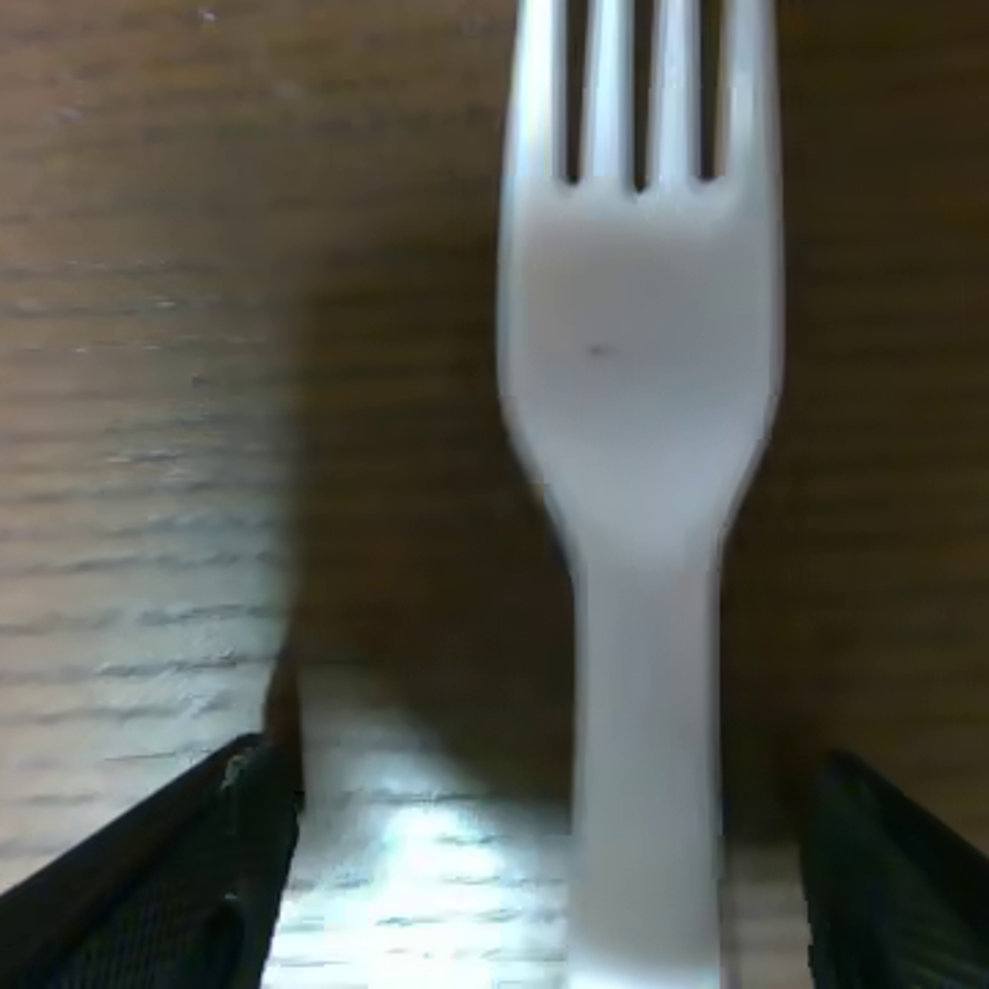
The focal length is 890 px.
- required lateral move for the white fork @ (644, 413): right
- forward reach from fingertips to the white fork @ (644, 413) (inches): 0.3
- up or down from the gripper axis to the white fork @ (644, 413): up
